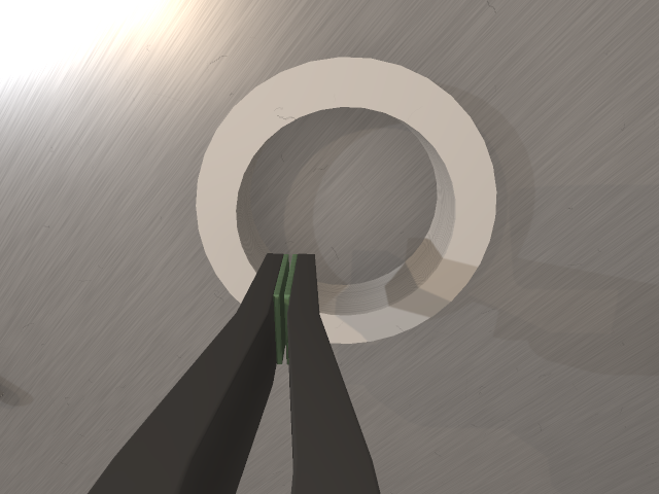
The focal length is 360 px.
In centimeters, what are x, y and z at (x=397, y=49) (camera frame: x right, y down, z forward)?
(2.4, -6.8, 12.6)

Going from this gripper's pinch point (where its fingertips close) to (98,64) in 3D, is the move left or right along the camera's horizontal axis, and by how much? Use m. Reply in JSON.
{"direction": "left", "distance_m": 0.070}

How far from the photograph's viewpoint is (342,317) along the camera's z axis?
14.2 centimetres

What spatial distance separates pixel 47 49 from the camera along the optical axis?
12.6 centimetres

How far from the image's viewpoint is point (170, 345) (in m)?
0.18

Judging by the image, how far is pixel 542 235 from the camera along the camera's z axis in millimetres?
154

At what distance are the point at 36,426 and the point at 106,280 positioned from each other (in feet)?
0.36

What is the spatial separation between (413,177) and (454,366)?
0.328 feet

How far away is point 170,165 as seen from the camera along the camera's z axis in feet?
0.47

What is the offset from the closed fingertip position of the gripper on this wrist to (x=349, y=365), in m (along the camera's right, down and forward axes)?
(0.021, 0.048, 0.073)

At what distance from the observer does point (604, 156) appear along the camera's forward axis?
141 millimetres

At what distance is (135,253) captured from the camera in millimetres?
158

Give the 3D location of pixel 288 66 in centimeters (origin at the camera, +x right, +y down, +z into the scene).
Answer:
(-1.4, -6.4, 12.8)

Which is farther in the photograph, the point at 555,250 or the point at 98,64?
the point at 555,250

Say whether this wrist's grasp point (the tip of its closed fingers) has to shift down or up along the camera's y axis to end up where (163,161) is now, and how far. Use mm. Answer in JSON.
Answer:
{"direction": "up", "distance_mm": 45}

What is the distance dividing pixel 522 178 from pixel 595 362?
0.355 feet

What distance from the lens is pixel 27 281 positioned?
16.3 cm

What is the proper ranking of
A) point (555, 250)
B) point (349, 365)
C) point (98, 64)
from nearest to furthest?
point (98, 64), point (555, 250), point (349, 365)

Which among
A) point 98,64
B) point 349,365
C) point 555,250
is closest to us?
point 98,64

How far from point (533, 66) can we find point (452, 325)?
0.11 m

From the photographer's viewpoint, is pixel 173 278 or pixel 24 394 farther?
pixel 24 394

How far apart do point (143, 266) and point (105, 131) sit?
0.06 metres

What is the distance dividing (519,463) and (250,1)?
0.26 meters

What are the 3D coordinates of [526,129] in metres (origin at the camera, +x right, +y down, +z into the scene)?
(0.074, -0.044, 0.137)

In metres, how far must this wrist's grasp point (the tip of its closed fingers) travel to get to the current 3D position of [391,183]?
0.06

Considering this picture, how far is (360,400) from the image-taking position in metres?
0.19

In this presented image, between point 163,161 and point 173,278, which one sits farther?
point 173,278
